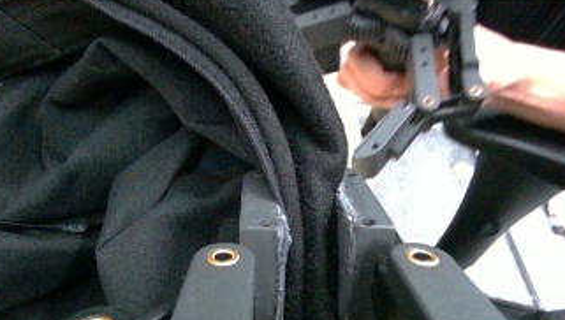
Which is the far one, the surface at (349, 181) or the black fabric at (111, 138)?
The black fabric at (111, 138).
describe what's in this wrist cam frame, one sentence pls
A close-up of dark fabric pinched between the gripper's two grey fingers, with another mechanical gripper and someone's hand blurry in the upper right.
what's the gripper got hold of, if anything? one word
Fabric
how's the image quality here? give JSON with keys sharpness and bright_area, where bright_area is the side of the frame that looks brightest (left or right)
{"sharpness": "a bit soft", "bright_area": "right"}
